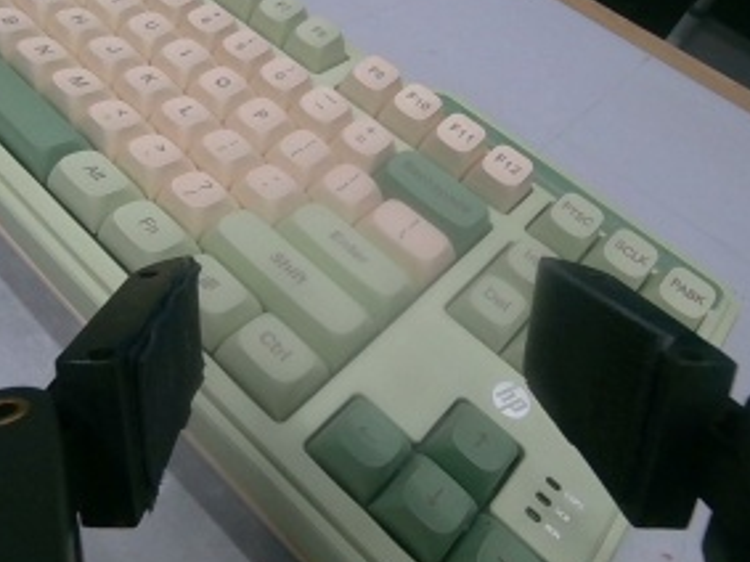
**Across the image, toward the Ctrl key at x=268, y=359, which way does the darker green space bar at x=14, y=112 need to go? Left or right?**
right

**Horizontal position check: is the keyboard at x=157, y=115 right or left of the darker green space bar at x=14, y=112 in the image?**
right

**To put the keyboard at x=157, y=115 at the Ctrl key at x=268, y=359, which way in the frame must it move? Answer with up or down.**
down

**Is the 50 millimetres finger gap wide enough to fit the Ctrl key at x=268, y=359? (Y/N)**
Y

